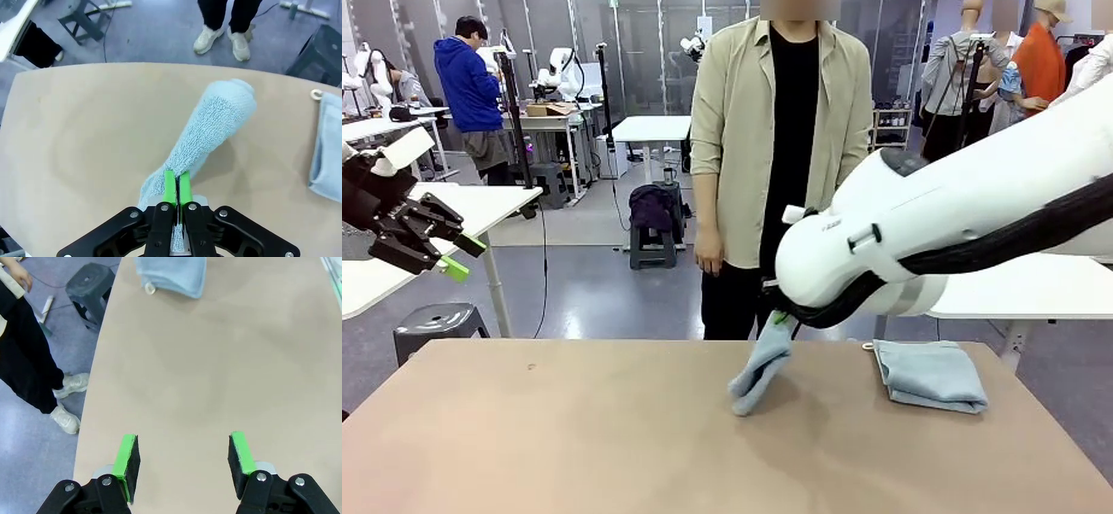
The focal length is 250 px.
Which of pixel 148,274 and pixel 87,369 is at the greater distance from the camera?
pixel 87,369

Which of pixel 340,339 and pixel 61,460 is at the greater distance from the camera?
pixel 61,460

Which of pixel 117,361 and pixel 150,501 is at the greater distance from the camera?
pixel 117,361

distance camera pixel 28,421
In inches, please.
63.0 in

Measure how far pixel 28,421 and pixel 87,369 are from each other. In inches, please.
24.0 in

